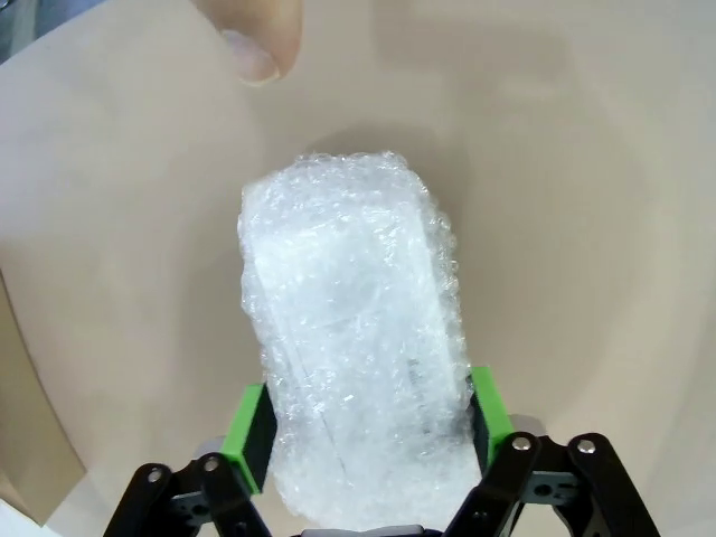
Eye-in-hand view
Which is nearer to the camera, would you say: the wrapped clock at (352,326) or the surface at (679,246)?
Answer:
The wrapped clock at (352,326).
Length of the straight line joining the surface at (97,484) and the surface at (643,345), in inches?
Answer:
Around 18.8 inches.
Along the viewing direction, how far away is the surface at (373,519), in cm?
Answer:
Around 13.3 centimeters.
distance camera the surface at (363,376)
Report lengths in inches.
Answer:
Around 4.5 inches.
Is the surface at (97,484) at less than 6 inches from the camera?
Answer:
No.
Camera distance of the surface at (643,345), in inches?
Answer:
Around 7.1 inches.
